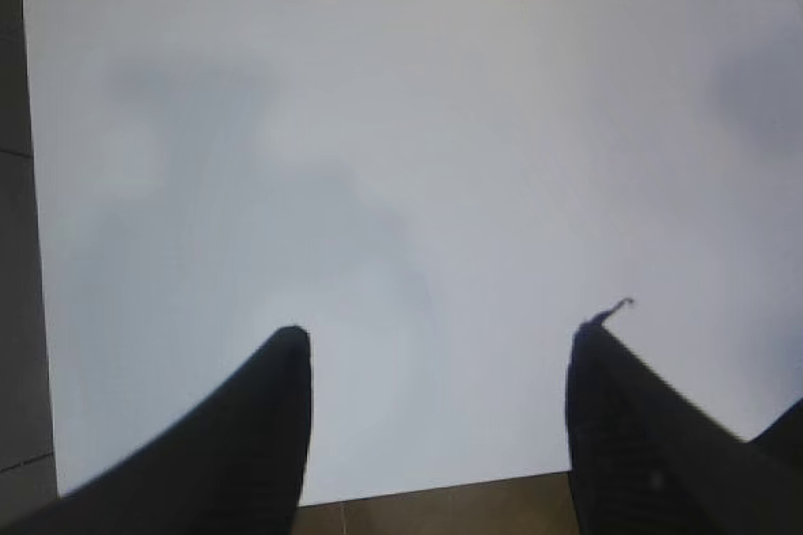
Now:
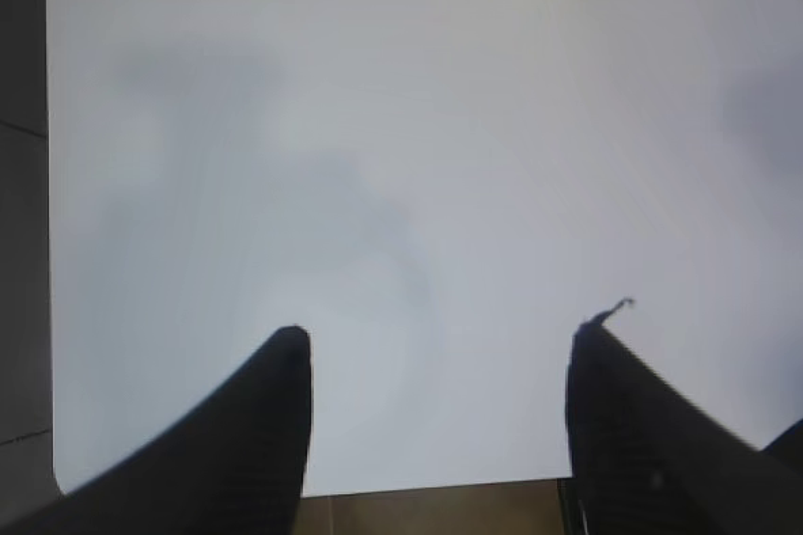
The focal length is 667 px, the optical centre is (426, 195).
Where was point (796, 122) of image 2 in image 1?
[779, 103]
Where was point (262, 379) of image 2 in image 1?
on the gripper
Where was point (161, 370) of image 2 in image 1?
[159, 385]
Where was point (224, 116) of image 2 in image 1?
[209, 128]
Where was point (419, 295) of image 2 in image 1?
[413, 296]
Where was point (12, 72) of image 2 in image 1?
out of view
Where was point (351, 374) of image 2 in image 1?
[349, 379]
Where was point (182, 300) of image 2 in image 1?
[177, 315]
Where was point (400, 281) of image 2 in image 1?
[393, 284]
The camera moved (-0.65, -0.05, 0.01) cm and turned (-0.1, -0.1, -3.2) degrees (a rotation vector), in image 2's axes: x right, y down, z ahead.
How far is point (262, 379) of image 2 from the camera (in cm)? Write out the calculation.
Match in image 1: it moves with the camera, so can't triangulate
Depth by eye ≈ 9.6 cm
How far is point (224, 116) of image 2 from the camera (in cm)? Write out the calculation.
Match in image 1: (209, 128)
Lens distortion: small
With the camera's turn undone = (209, 128) rotated by (0.1, 0.1, 3.2) degrees = (214, 115)
Disparity in x = 214 − 224 = -10 px
Pixels from centre = 214 − 426 = -212 px
Depth = (focal length × move right − pixels from centre × move ahead) ÷ disparity = (667 × (-0.65) − (-212) × 0.01) ÷ (-10) = (-433.55 − (-2.12)) ÷ (-10) = -431.43 ÷ (-10) = 43.1 cm
